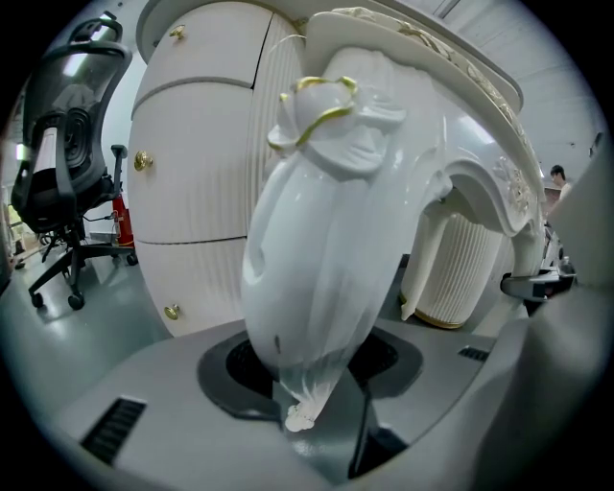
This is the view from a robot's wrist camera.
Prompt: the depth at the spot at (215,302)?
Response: 19.0 cm

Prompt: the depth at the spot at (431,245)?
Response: 31.4 cm

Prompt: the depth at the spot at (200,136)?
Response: 12.3 cm

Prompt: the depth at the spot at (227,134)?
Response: 13.9 cm

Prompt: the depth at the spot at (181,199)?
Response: 13.7 cm

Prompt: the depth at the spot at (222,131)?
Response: 13.4 cm

